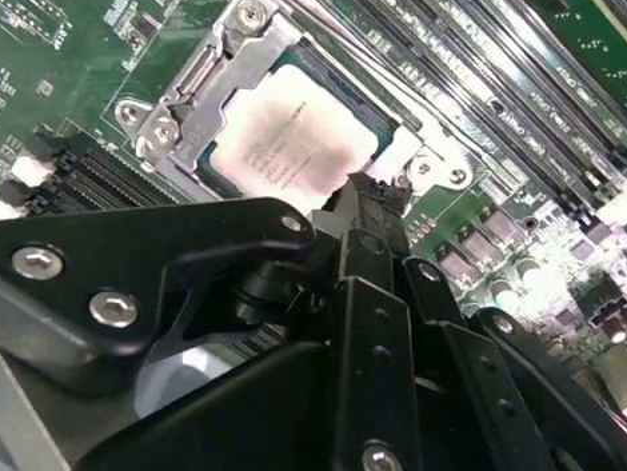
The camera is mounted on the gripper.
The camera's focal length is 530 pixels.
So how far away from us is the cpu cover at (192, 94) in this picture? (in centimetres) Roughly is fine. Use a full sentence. From the lens, the cpu cover at (192, 94) is about 16 centimetres away.
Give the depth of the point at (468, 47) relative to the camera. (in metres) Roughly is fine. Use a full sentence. In camera coordinates, the point at (468, 47) has a depth of 0.15 metres.
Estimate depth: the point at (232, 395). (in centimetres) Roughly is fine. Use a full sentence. The estimated depth of the point at (232, 395) from the camera is 7 centimetres.
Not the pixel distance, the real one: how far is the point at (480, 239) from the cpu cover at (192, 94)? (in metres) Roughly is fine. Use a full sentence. A straight line from the point at (480, 239) to the cpu cover at (192, 94) would be 0.10 metres long.
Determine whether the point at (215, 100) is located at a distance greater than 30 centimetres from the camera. no
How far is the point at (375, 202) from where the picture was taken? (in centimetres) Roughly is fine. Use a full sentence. The point at (375, 202) sits 15 centimetres from the camera.
